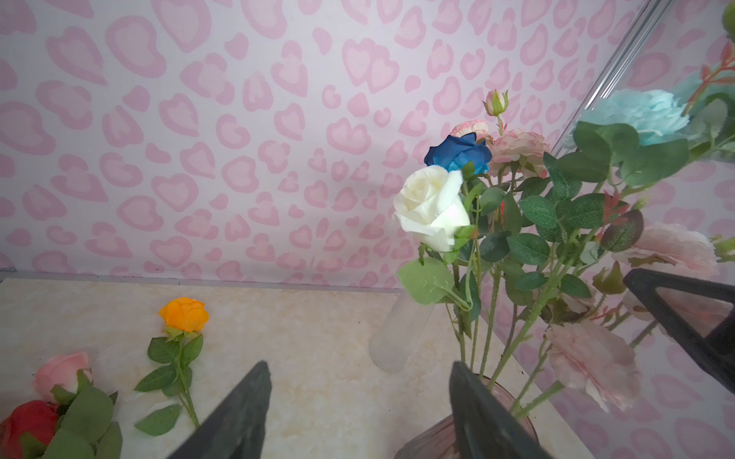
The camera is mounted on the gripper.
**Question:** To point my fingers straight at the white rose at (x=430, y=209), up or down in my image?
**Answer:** Up

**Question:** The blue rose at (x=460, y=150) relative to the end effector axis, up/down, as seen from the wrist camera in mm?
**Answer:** Up by 36mm

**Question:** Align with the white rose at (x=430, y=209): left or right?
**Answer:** Right

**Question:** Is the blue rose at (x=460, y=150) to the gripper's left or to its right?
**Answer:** Right

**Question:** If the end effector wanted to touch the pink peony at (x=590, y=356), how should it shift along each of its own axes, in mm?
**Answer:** Right by 219mm, down by 118mm, forward by 100mm

